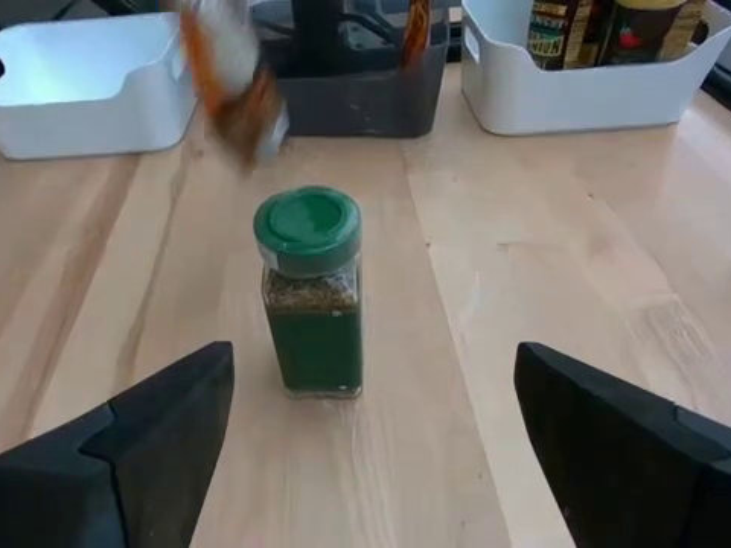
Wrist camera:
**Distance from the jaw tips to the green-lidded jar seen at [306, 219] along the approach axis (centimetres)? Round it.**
10 centimetres

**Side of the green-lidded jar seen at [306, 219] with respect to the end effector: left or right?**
Left

